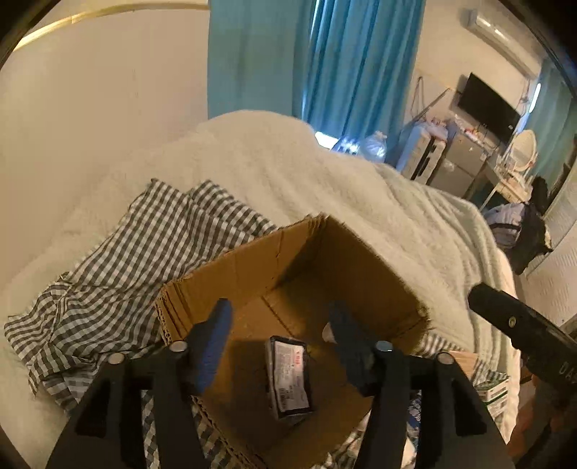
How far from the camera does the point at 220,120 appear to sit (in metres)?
0.620

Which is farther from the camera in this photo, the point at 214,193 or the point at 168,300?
the point at 214,193

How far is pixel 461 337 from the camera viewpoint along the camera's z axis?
0.336 metres

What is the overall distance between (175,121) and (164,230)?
0.448 metres

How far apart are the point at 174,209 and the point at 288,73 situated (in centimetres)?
142.8

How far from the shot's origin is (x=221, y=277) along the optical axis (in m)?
0.267

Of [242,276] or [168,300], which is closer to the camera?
[168,300]

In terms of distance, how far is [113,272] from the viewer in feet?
0.991

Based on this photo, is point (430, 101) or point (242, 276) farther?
point (430, 101)

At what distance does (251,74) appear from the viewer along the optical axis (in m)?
0.906

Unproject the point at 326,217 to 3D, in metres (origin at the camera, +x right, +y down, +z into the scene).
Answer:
(0.069, -0.043, 0.321)

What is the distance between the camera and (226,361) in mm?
293

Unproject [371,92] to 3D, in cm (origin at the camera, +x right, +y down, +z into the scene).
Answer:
(86.3, -145.5, 159.5)

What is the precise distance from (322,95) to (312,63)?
0.364 metres

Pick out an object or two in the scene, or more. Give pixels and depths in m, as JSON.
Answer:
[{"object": "open cardboard box", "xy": [230, 274], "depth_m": 0.276}, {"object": "white label", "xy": [290, 377], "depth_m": 0.266}, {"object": "checked cloth", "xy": [118, 274], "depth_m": 0.308}]

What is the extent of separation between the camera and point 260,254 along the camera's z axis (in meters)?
0.289

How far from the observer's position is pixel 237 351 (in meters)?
0.306

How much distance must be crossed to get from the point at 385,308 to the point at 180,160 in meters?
0.518
